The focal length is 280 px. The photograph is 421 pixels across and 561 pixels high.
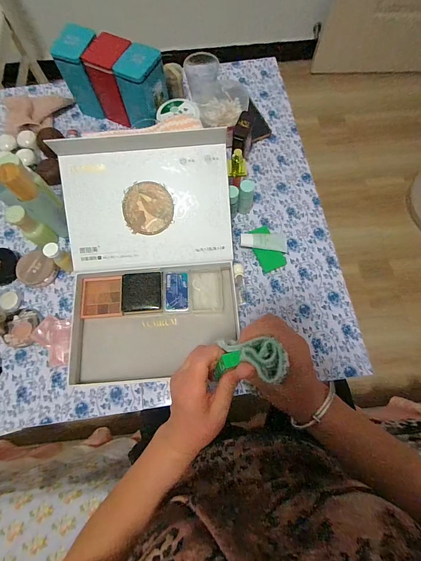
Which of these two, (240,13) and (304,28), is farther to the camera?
(240,13)

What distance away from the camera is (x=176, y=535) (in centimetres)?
21.8

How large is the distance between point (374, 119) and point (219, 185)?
4.912 ft

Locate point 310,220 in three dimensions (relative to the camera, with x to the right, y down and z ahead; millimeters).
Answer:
(207, -124, 580)

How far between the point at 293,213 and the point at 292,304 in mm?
194

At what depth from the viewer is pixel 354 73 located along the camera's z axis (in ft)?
4.949

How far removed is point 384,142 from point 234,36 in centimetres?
115.6

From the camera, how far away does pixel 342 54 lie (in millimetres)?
1503

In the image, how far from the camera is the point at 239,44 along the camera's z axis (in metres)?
1.780

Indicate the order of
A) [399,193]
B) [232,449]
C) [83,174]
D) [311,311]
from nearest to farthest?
1. [232,449]
2. [83,174]
3. [311,311]
4. [399,193]

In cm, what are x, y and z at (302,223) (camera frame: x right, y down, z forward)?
(18.9, -11.7, 57.8)

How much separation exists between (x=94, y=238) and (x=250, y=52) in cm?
194.7

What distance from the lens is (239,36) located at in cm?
176.6

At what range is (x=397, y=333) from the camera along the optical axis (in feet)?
3.874

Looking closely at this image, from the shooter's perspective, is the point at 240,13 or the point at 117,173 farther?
the point at 240,13

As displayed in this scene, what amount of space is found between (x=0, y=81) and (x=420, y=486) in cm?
150.5

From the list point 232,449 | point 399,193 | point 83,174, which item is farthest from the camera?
point 399,193

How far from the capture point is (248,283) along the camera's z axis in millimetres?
536

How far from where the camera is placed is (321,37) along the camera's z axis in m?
1.499

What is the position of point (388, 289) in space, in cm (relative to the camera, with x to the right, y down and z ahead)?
(75.6, 3.7, 119.6)

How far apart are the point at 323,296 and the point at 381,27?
1610mm

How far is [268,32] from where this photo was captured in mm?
1656

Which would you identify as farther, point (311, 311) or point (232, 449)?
point (311, 311)
